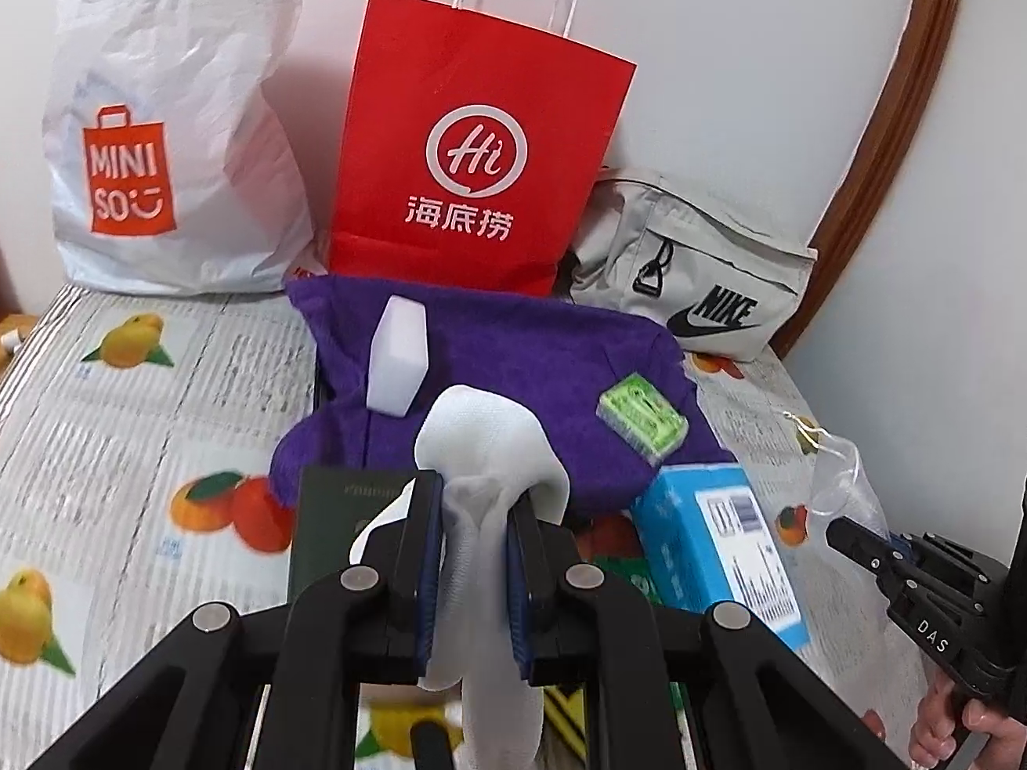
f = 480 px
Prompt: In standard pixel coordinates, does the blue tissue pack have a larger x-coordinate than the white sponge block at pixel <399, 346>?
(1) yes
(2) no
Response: (1)

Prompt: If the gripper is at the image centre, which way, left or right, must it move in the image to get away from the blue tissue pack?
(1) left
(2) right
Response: (1)

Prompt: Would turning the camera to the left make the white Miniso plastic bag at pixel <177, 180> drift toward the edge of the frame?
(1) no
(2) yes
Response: (1)

